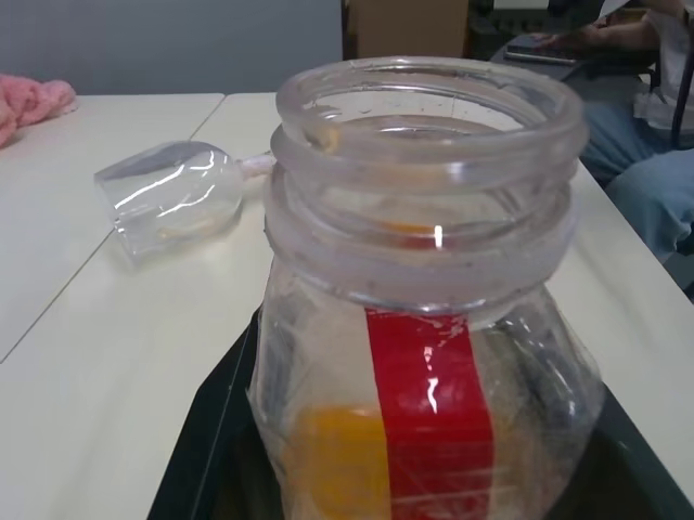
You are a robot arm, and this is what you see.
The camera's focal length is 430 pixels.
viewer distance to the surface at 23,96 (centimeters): 52
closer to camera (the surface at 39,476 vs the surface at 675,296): surface at 39,476
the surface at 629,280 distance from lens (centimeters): 27
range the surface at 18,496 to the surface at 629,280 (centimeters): 35
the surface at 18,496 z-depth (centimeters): 18
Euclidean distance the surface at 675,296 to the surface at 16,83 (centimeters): 70
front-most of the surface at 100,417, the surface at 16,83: surface at 100,417
